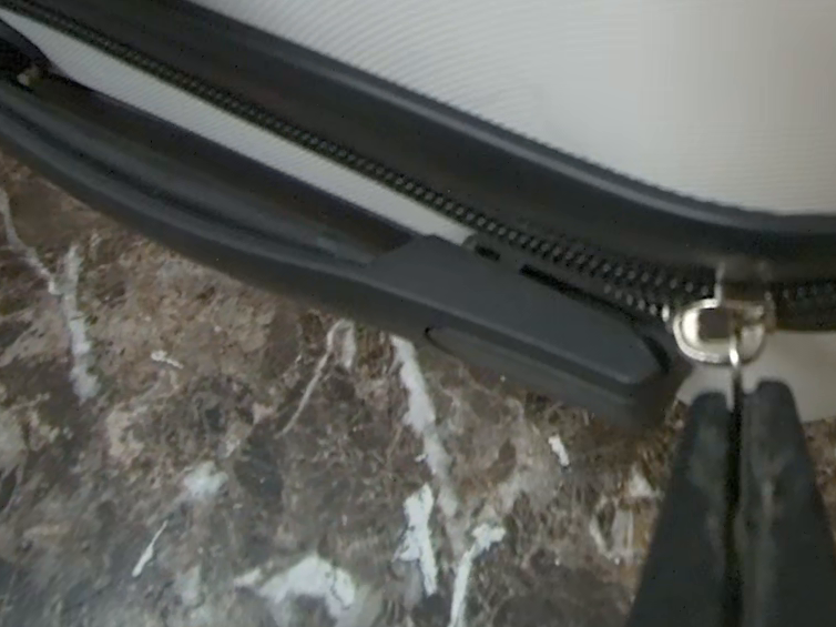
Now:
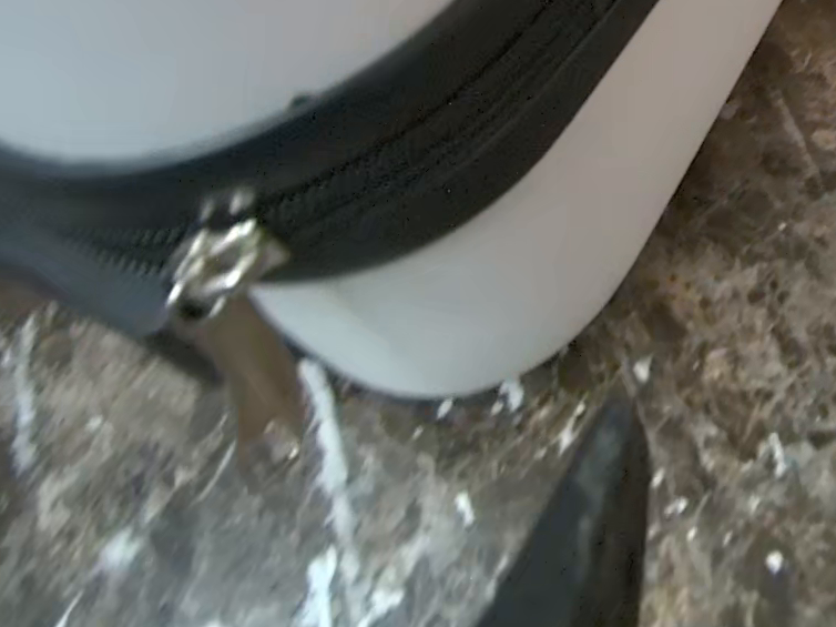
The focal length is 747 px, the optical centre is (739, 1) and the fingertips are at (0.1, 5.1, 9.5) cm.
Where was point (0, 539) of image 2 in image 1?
[69, 468]
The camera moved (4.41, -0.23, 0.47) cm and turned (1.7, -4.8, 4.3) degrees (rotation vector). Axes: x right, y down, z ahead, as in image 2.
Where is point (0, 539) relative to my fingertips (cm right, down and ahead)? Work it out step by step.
Match in image 1: (69, 468)
Lens distortion: small
With the camera's turn undone = (69, 468) rotated by (-1.7, 4.8, -4.3) degrees = (198, 512)
Parallax in x = 198 - 0 = 198 px
Pixels from centre = 198 - 739 = -541 px
Depth = (focal length * move right - pixels from centre * move ahead) / parallax = (747 * 4.41 - (-541) * 0.47) / 198 = (3294.27 - (-254.27)) / 198 = 3548.54 / 198 = 17.9 cm
Right of the camera ~ -17.8 cm
Down from the camera ~ 12.1 cm
From the fingertips = (right, down, depth) - fingertips = (-17.8, 12.1, 17.9) - (0.1, 5.1, 9.5) = (-17.9, 7.0, 8.4) cm
Between the fingers? no
